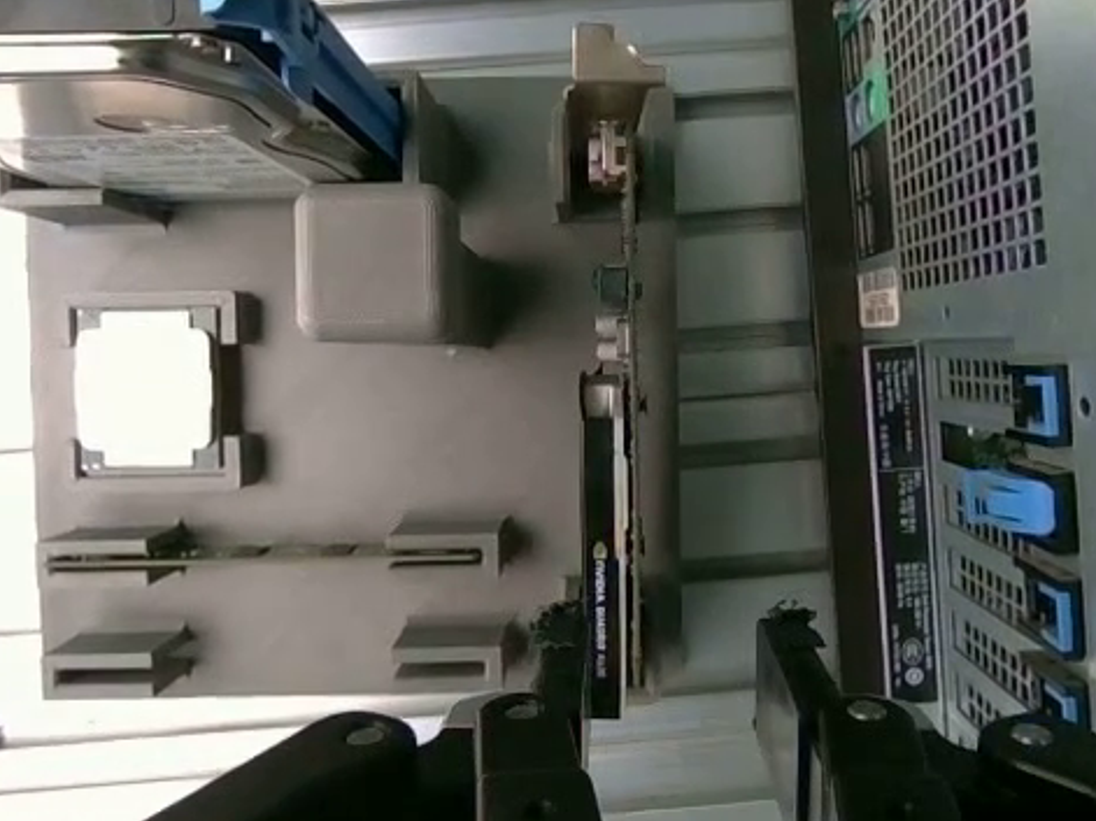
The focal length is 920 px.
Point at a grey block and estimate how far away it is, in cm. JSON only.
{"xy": [385, 270], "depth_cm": 16.9}
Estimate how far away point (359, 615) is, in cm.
31.0
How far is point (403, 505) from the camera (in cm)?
31.1
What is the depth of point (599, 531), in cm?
23.7
